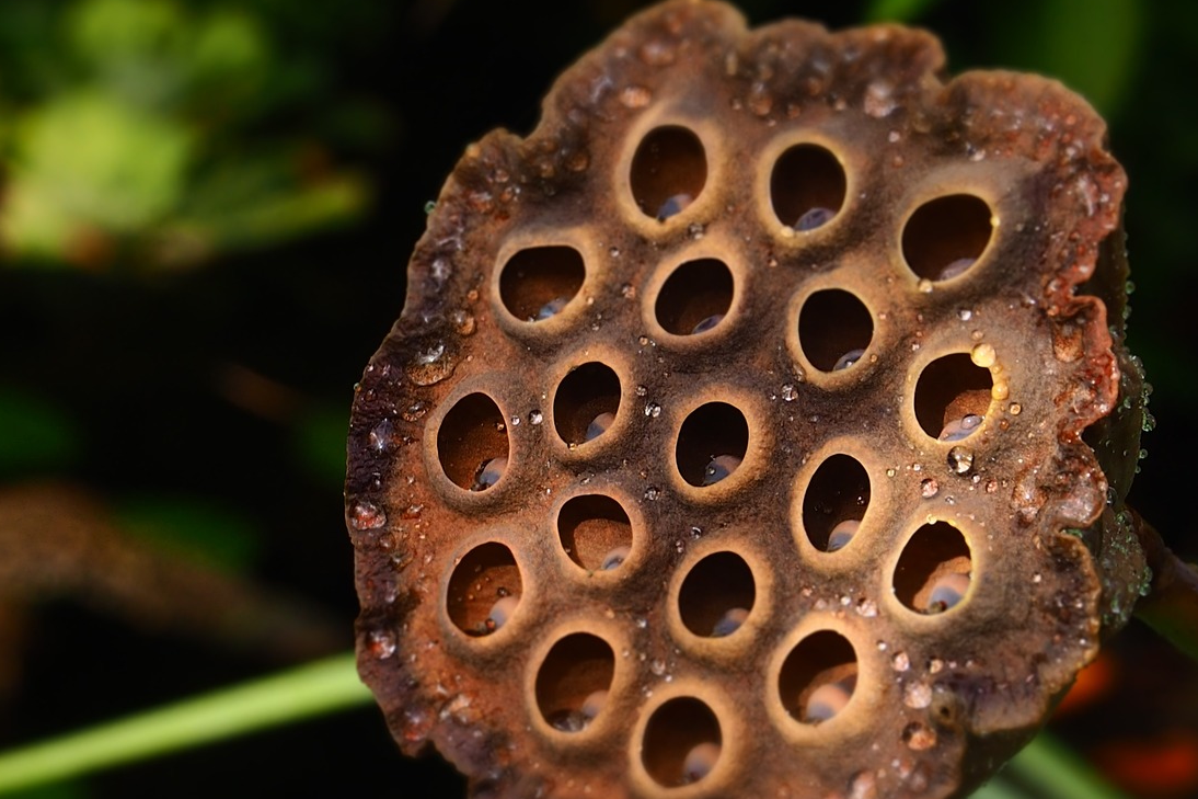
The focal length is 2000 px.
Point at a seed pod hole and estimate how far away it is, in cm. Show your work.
Position in the image: (575, 681)
Opposite edges: (559, 730), (590, 635)
Span in pixels = √((590 − 559)² + (730 − 635)²) = 100 px
Real span ≈ 1.1 cm
Depth = focal length × real span / span in pixels = 2000 × 1.1 / 100 = 22.0 cm
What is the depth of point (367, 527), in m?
0.21
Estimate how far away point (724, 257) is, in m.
0.21
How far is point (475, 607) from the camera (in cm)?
21.2
